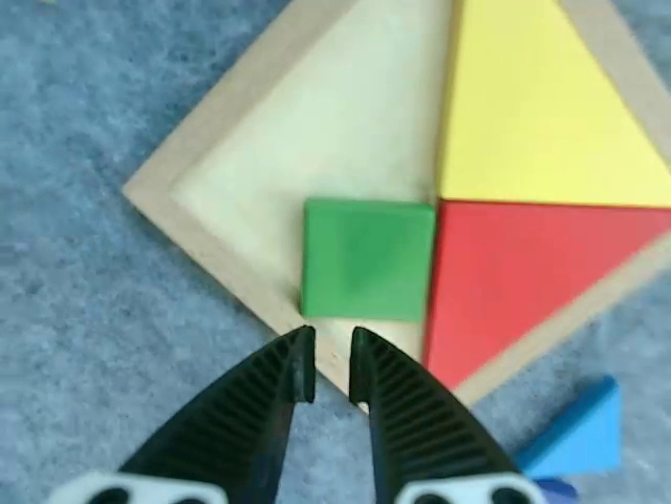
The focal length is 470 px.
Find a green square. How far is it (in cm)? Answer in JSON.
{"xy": [368, 260], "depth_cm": 13.7}
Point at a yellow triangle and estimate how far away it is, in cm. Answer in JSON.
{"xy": [540, 117], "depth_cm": 12.3}
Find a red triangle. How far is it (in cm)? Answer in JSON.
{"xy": [524, 272], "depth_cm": 13.9}
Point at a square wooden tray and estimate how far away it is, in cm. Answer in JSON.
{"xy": [214, 119], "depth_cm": 12.7}
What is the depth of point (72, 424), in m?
0.17
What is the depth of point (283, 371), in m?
0.11
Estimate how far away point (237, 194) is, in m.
0.14
